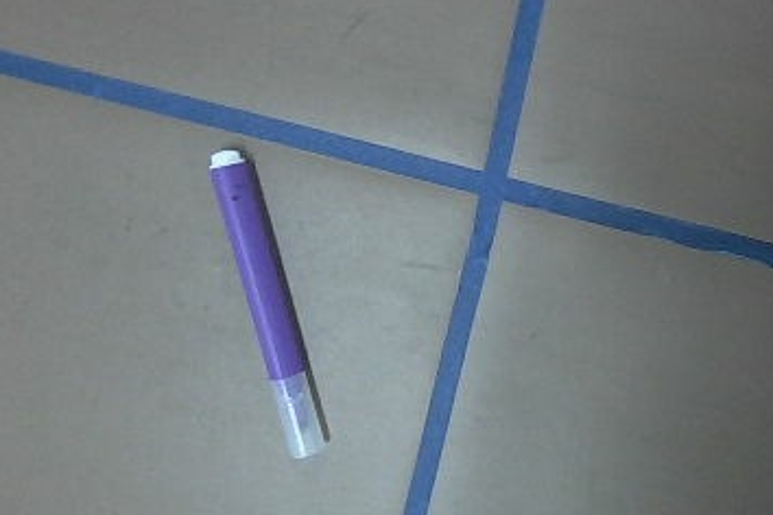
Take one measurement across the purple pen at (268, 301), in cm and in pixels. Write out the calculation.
Real span ≈ 13.5 cm
Opposite edges: (226, 151), (313, 456)
Span in the image = √((313 − 226)² + (456 − 151)²) = 317 px
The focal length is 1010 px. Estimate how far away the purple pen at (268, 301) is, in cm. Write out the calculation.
Distance from the camera = focal length × real span ÷ span in the image = 1010 × 13.5 ÷ 317 = 43.0 cm
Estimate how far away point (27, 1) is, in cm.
42.5
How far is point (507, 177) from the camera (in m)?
0.426
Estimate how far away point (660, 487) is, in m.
0.442
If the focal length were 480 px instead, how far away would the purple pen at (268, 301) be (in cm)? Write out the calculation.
Distance from the camera = focal length × real span ÷ span in the image = 480 × 13.5 ÷ 317 = 20.4 cm
